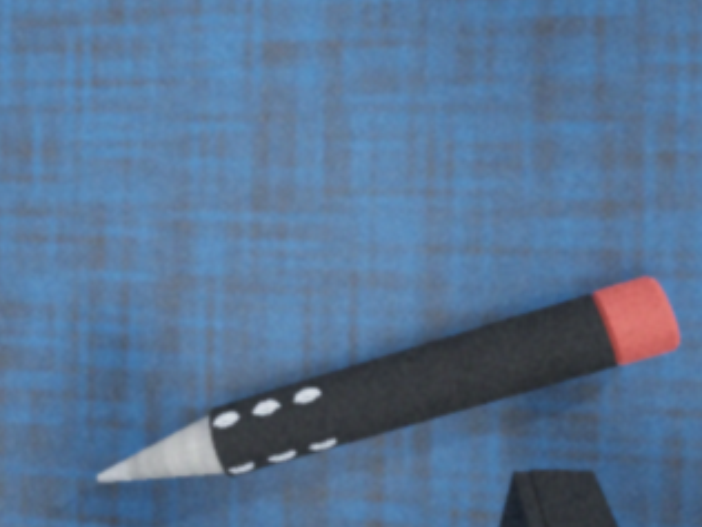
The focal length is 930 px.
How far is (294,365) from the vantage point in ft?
0.64

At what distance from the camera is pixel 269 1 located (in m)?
0.19

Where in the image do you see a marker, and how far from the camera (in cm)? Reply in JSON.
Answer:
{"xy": [418, 383], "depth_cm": 17.9}

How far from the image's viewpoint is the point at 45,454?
20.2 centimetres

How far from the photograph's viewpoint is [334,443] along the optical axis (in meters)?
0.18
